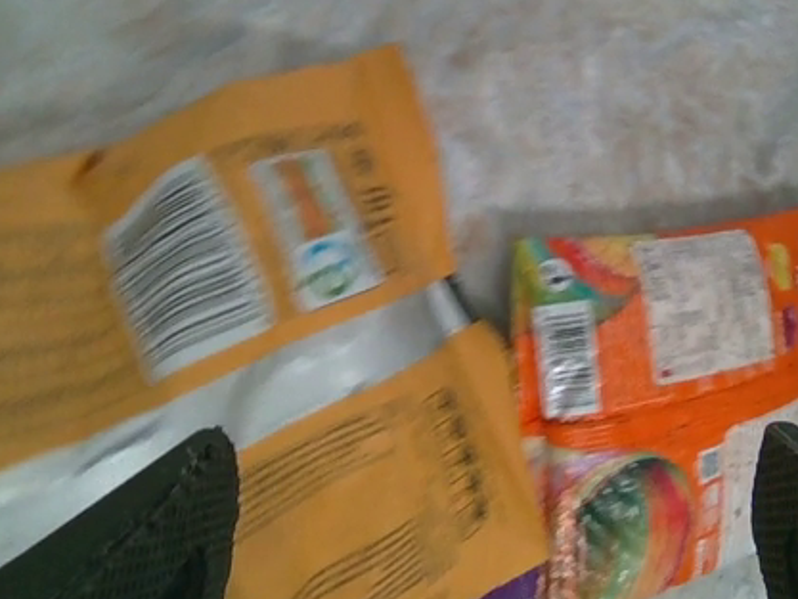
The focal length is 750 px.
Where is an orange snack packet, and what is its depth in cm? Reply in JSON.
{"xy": [665, 345], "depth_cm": 25.0}
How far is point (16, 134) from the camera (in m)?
0.185
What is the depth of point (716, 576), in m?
0.298
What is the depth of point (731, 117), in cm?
31.1
